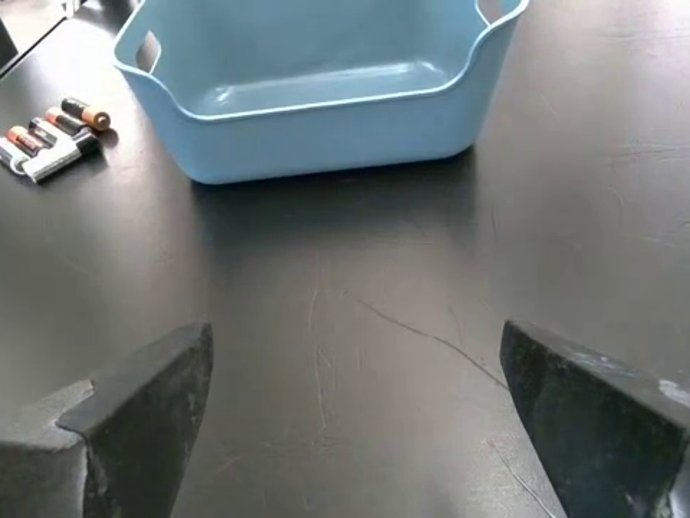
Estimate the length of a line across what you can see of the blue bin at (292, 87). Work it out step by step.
Real size ≈ 18.1 cm
Edge pixels: (135, 92), (492, 92)
Size in pixels = 492 − 135 = 357 px
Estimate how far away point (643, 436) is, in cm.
6.6
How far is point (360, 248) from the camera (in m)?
0.23
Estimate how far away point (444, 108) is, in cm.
23.7
